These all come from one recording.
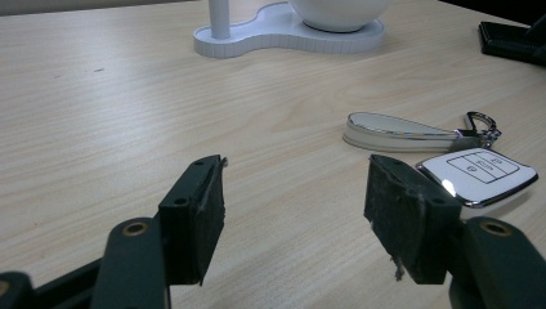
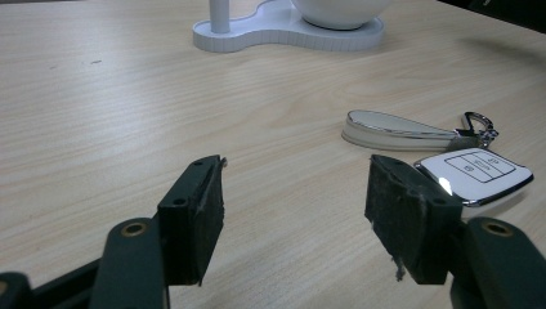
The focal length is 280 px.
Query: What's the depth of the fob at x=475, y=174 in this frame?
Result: Approximately 15.4 centimeters.
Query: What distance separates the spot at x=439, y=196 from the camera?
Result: The depth is 6.9 centimeters.
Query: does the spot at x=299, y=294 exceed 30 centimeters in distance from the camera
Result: No
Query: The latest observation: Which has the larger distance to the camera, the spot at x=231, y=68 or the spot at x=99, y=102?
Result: I'd go with the spot at x=231, y=68.
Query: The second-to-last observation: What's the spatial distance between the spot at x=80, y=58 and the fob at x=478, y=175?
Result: Roughly 33.8 centimeters in a straight line.
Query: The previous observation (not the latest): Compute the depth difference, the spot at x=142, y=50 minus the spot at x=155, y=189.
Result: The spot at x=142, y=50 sits 13.5 centimeters further back.
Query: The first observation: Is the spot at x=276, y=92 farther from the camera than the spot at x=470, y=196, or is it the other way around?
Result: The spot at x=276, y=92, it's more distant.
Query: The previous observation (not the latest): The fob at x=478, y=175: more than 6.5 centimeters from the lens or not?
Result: Yes
